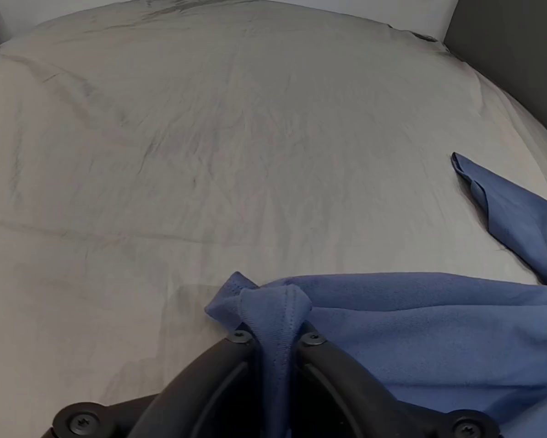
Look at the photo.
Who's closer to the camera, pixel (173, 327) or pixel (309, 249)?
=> Pixel (173, 327) is nearer the lens.
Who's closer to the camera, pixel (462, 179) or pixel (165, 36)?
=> Pixel (462, 179) is nearer the lens.
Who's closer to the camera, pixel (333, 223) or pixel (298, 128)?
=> Pixel (333, 223) is nearer the lens.
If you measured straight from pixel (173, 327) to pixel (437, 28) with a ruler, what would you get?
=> Approximately 151.4 centimetres.
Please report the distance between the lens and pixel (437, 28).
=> Estimated at 88.0 centimetres.
